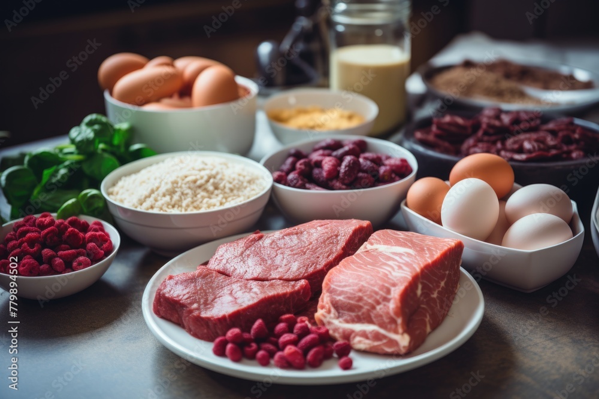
Measured from the camera, the raw steak at (292, 251) is 0.767 m away.
The white ceramic plate at (330, 370) lies at roughly 0.657 m from the camera.
The camera sees the bowl of raspberries at (341, 179) at a depth of 0.848 m.
In the real scene, the bowl of eggs at (498, 221) and the bowl of raspberries at (341, 179) are separated by 0.157 m, point to point.
